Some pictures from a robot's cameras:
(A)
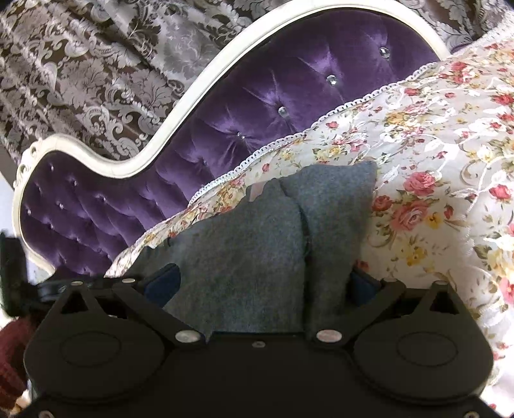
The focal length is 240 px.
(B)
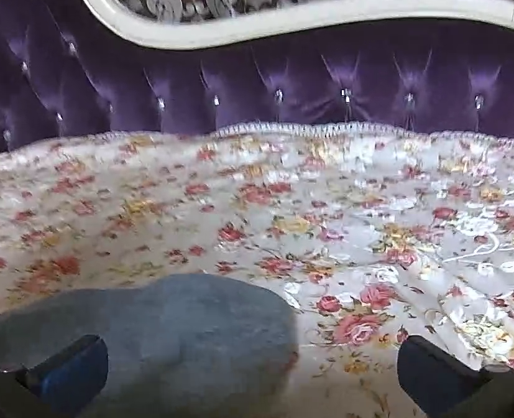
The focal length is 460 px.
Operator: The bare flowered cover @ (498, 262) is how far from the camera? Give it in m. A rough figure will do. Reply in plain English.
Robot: It's roughly 0.30 meters from the lens.
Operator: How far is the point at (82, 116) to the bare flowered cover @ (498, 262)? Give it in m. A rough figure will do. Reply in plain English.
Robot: The distance is about 0.64 meters.
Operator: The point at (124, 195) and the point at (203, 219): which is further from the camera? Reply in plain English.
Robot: That would be the point at (124, 195).
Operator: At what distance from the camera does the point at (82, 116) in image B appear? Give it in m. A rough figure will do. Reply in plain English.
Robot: 0.71 meters or so.
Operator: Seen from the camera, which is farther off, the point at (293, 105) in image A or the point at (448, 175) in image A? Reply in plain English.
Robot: The point at (293, 105) in image A is further.
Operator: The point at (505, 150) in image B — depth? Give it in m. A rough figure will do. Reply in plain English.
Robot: The point at (505, 150) in image B sits about 0.48 meters away.
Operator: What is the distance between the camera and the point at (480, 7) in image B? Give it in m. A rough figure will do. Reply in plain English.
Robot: Close to 0.53 meters.
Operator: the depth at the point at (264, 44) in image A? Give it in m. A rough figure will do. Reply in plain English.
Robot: The camera is 0.31 meters from the point at (264, 44) in image A.
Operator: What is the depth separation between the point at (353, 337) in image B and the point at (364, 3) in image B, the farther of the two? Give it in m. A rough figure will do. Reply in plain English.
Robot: I'd say 0.34 meters.
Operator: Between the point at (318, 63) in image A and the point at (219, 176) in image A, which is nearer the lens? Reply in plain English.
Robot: The point at (318, 63) in image A is closest.
